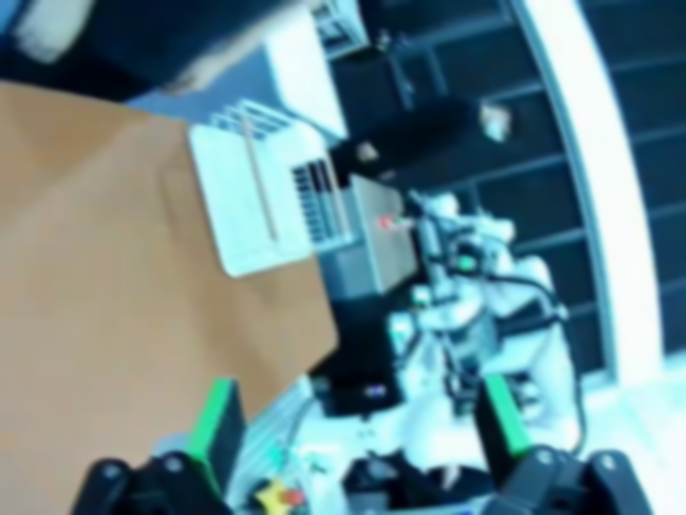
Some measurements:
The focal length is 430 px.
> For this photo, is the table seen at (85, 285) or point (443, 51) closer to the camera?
The table seen at (85, 285)
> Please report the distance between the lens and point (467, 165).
473.4 cm
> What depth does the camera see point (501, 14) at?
429.5 cm
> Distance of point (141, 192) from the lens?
63.1 cm
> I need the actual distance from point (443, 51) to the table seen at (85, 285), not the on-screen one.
500.4 cm
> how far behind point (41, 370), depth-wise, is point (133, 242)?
20.0 cm
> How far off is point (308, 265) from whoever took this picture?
118.6 cm
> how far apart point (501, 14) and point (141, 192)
510.7 cm
